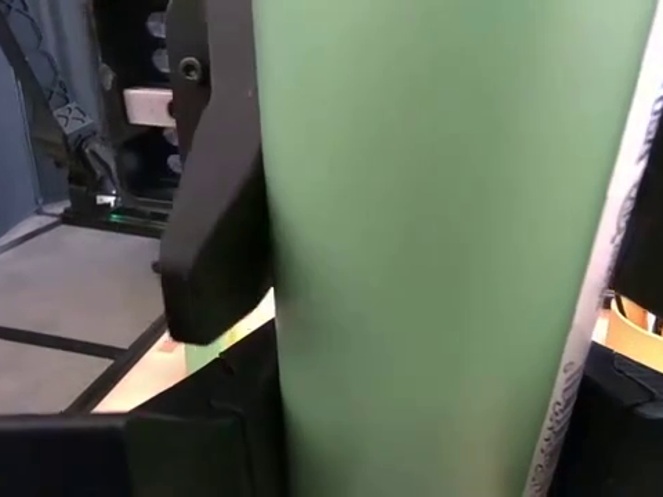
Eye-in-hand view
viewer distance to point [238, 363]: 73mm.
viewer distance to point [602, 90]: 44mm.
viewer distance to point [0, 87]: 2092mm.
viewer distance to point [539, 366]: 58mm.
viewer distance to point [105, 409]: 390mm.
viewer distance to point [576, 109]: 45mm.
estimated depth of point [73, 464]: 36mm.
